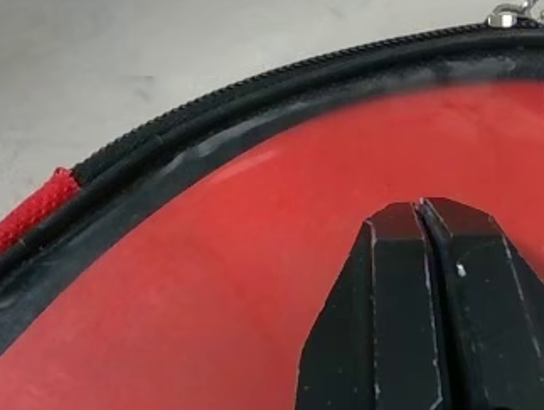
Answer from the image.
Point <448, 68> to point <19, 233>, how far?
1. 0.079 m
2. 0.049 m
1. 0.079 m

Is point <157, 294> in excess of 0.05 m from the lens?
1. No
2. Yes
2. Yes

hey which is further back, point <42, 22> or point <504, 100>
1. point <504, 100>
2. point <42, 22>
2. point <42, 22>

What depth does the camera see point <19, 233> at?
1. 0.106 m
2. 0.024 m
3. 0.051 m
1. 0.106 m

Next, the distance between point <469, 61> and point <42, 22>.
1. 0.109 m
2. 0.204 m
1. 0.109 m

distance from camera to point <469, 61>?
1. 0.056 m
2. 0.122 m
3. 0.026 m
4. 0.265 m
2. 0.122 m

Please tell me the depth of point <418, 53> as seen from the camera.
1. 0.233 m
2. 0.064 m
3. 0.445 m
4. 0.122 m
4. 0.122 m

Report the depth value at point <448, 68>.
1. 0.075 m
2. 0.122 m
2. 0.122 m

